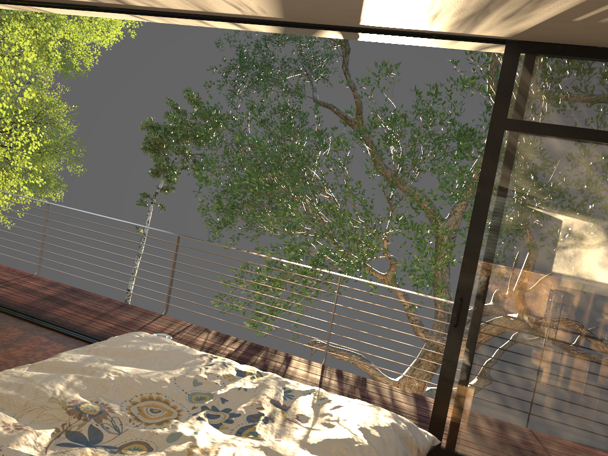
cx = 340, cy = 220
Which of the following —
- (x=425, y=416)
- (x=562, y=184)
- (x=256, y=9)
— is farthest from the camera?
(x=425, y=416)

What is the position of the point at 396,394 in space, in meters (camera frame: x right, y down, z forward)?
(0.43, 1.34, 4.03)

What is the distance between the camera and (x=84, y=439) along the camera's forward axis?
5.47 feet

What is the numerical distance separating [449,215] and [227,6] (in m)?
9.74

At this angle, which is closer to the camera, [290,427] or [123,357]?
[290,427]

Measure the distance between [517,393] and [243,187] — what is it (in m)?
7.64

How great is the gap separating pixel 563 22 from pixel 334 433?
6.46 ft

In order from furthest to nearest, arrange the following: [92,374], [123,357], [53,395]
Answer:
[123,357]
[92,374]
[53,395]

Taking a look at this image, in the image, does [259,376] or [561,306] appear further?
[561,306]

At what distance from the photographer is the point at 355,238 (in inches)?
276

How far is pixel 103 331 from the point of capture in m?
4.22

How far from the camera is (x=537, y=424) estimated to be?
9.48ft

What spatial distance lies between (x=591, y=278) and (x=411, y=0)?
1715 mm

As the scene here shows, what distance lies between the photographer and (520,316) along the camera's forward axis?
2919mm

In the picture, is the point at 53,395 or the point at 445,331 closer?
the point at 53,395

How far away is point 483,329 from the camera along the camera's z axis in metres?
2.99

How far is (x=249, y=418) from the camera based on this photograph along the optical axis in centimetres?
199

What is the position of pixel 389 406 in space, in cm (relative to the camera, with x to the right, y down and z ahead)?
(35, 134, 378)

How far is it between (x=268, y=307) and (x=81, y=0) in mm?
5594

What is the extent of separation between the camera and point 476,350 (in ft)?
9.84

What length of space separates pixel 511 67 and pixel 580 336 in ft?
4.97

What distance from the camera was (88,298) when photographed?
16.5ft

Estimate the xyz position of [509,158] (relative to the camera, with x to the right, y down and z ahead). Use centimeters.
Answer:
(94, -34, 294)
